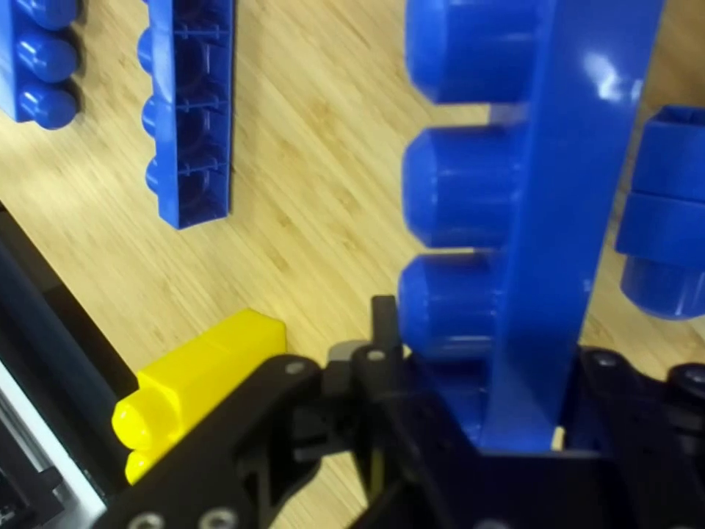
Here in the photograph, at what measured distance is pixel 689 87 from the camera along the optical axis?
15.5 centimetres

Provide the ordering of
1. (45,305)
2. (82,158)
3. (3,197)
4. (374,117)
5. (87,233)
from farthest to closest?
(45,305) → (3,197) → (87,233) → (82,158) → (374,117)

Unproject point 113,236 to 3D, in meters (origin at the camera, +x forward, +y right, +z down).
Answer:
(0.387, -0.169, -0.020)

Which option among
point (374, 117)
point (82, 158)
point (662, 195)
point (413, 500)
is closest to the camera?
point (413, 500)

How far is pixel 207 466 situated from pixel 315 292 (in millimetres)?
194

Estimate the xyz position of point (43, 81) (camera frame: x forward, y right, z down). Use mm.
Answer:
(329, -185, -110)

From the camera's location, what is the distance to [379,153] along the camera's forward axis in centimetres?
22.7

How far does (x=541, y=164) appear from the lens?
0.316 ft

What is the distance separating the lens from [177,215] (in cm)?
28.0

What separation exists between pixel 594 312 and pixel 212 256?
0.217 metres

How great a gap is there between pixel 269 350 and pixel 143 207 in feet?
0.427

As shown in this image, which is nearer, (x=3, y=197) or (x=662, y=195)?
(x=662, y=195)

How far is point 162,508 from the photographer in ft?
0.264

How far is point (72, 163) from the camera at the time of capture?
38.2cm

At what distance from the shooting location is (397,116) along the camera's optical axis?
0.707 ft

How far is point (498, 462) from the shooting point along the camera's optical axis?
3.54 inches

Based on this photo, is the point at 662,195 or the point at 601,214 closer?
the point at 601,214

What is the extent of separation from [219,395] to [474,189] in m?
0.217

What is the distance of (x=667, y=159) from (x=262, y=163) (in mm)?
186

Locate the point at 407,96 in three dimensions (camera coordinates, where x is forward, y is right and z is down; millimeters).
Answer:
(210, 21, -66)

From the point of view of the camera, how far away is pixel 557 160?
3.77 inches

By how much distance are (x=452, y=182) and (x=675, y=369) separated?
0.228 ft

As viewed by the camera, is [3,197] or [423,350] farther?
[3,197]
